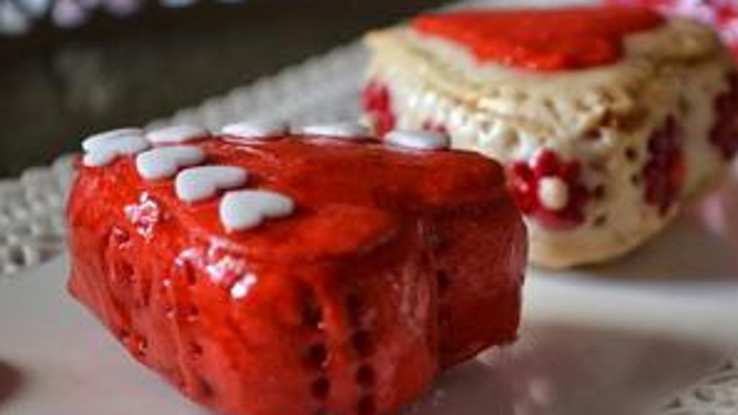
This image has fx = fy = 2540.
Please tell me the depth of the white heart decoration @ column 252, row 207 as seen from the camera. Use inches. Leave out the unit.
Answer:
11.0
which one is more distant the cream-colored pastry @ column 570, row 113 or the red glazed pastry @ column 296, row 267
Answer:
cream-colored pastry
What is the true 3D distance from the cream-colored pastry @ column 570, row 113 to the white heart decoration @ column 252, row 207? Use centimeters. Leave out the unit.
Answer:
5.7
